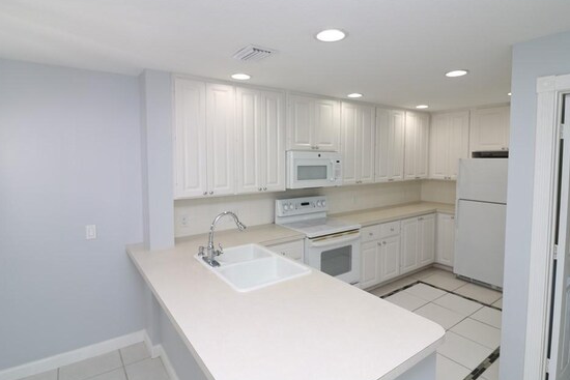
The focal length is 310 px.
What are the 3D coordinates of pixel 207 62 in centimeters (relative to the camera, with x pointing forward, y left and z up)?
(229, 57, 95)

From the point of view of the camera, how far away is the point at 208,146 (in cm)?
281

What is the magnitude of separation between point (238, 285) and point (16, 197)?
1.76 m

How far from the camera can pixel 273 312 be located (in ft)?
5.09

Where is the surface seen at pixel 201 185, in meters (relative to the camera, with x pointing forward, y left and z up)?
(2.79, 0.74, 0.04)

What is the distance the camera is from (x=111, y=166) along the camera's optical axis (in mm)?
2674

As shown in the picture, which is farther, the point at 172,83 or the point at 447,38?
the point at 172,83

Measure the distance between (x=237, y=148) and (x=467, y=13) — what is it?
206 centimetres

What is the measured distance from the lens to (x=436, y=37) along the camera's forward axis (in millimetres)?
1785

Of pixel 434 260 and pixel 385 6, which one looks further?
pixel 434 260

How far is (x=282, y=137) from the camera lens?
128 inches

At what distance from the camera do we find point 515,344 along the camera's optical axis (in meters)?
1.96

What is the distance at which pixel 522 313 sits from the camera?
1.92 meters

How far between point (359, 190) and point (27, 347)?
383 cm

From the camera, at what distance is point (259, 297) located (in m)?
1.71

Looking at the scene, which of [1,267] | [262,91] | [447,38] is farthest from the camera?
[262,91]

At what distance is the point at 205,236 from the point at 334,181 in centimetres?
157

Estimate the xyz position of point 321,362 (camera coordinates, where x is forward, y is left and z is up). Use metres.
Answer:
(1.17, -0.14, -0.64)

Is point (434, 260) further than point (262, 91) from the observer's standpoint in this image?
Yes

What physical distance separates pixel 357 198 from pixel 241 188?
2031mm

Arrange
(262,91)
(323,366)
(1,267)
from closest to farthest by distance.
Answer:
(323,366)
(1,267)
(262,91)

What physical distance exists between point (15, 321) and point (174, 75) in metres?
2.24

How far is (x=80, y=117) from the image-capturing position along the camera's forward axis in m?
2.53
